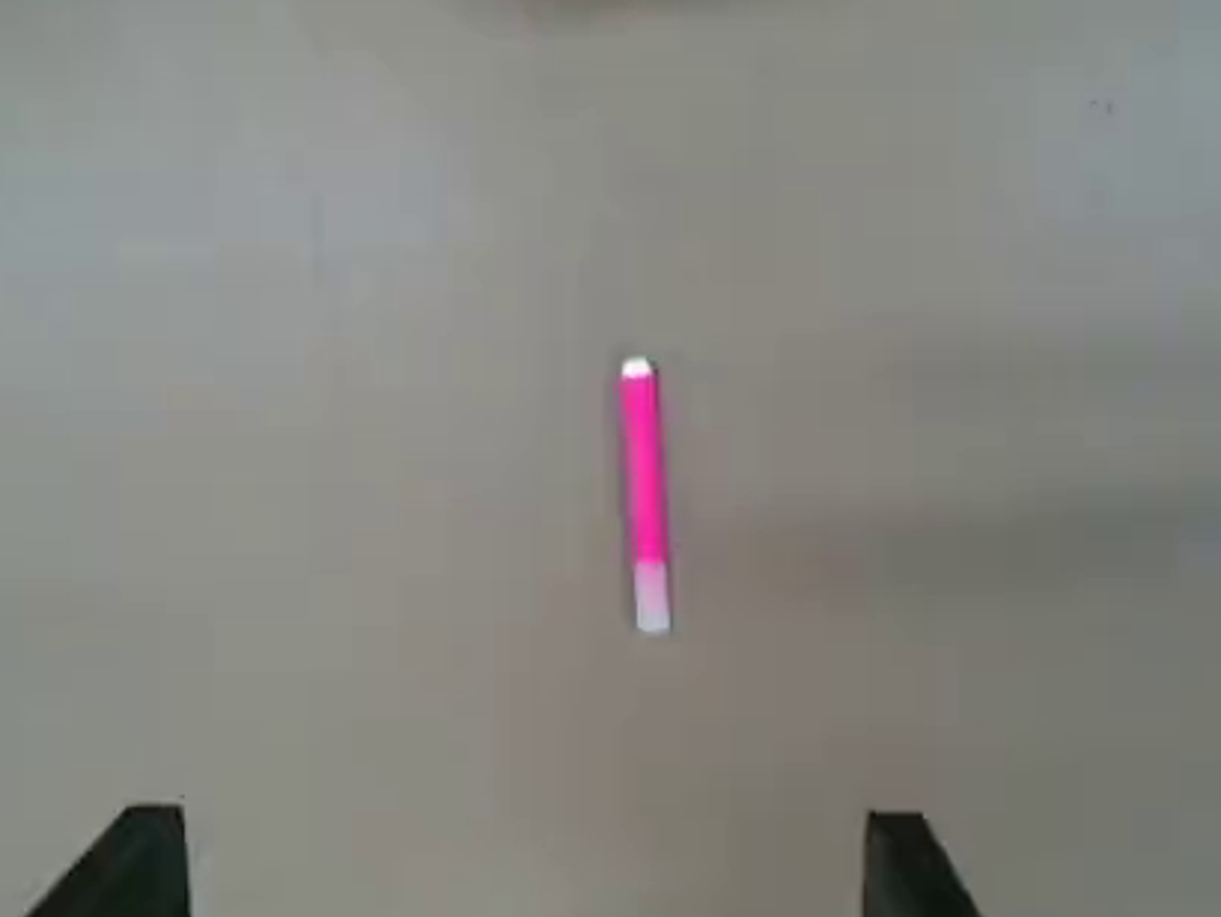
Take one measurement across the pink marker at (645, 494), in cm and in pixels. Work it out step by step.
True size ≈ 13.5 cm
Endpoints: (636, 358), (655, 631)
Size in pixels = √((655 − 636)² + (631 − 358)²) = 274 px
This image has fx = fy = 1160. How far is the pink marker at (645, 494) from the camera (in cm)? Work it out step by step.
Distance = focal length × true size / size in pixels = 1160 × 13.5 / 274 = 57.2 cm
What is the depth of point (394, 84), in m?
0.543
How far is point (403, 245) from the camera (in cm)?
55.4
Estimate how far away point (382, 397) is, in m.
0.565
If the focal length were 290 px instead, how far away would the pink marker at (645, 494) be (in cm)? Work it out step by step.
Distance = focal length × true size / size in pixels = 290 × 13.5 / 274 = 14.3 cm
